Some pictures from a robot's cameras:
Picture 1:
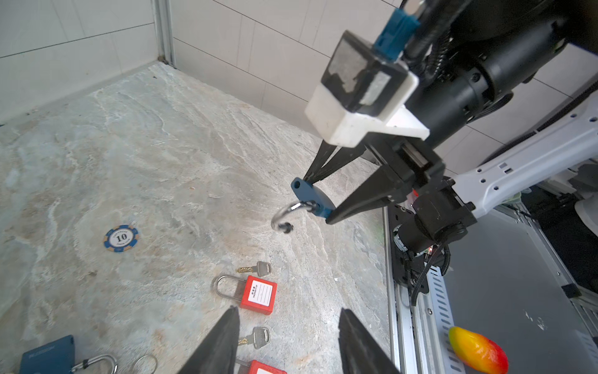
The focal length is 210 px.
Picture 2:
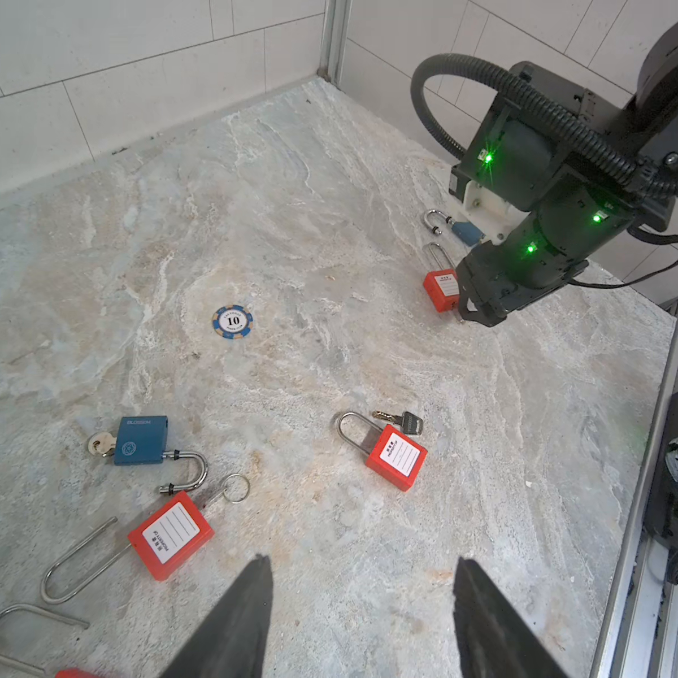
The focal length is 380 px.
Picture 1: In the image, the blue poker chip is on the left.
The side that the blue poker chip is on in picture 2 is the left.
